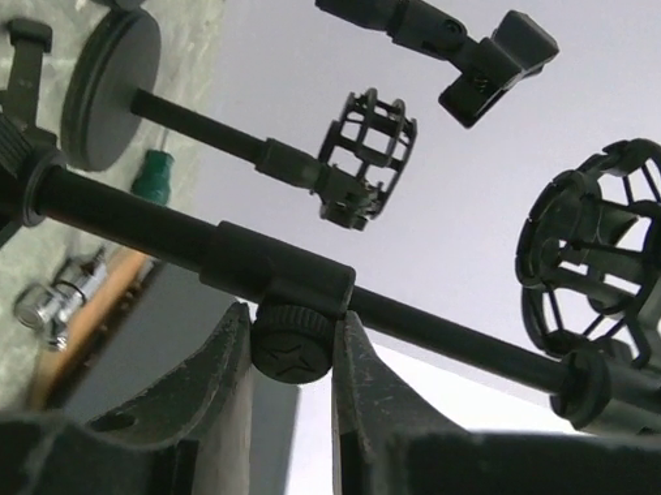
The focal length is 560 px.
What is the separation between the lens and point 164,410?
0.079m

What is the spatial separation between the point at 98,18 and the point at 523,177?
0.536 m

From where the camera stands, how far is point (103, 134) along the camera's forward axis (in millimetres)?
348

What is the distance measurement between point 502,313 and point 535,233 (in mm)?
749

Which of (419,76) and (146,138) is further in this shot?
(419,76)

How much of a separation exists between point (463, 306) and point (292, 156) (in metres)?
0.680

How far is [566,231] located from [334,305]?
15.2cm

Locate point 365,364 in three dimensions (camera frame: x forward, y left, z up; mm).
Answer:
(102, -6, -21)

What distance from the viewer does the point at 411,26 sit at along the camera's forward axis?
297 mm

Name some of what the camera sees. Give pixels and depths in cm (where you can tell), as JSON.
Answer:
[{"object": "small knob", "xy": [292, 341], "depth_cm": 12.7}, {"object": "empty mount", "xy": [605, 248]}]

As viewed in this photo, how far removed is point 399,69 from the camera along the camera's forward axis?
0.612 meters

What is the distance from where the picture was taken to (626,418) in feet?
0.579

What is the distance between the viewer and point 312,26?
1.940 feet

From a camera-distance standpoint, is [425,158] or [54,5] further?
[425,158]

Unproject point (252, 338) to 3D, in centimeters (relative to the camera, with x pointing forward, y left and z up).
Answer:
(12.6, 1.8, -2.0)

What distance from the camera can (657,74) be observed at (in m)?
0.544

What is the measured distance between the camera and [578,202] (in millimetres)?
247

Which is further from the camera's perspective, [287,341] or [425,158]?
[425,158]
